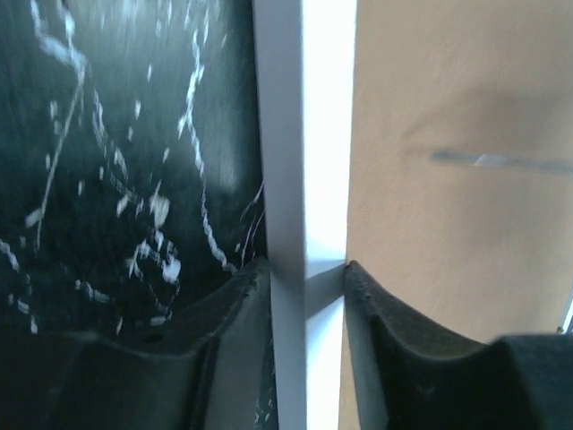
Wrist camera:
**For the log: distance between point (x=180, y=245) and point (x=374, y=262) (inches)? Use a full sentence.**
The direct distance between point (x=180, y=245) and point (x=374, y=262) works out to 3.8 inches.

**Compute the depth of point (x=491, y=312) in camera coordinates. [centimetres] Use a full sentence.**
The z-distance from the camera to point (x=491, y=312) is 29.5 centimetres.

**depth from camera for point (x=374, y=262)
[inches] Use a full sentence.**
The camera is separated from point (x=374, y=262) by 7.2 inches.

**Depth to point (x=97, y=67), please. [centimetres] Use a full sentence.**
Point (x=97, y=67) lies at roughly 10.0 centimetres from the camera.

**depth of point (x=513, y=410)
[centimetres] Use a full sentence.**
The z-distance from the camera to point (x=513, y=410) is 3.2 centimetres.

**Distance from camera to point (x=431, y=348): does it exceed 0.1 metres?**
No

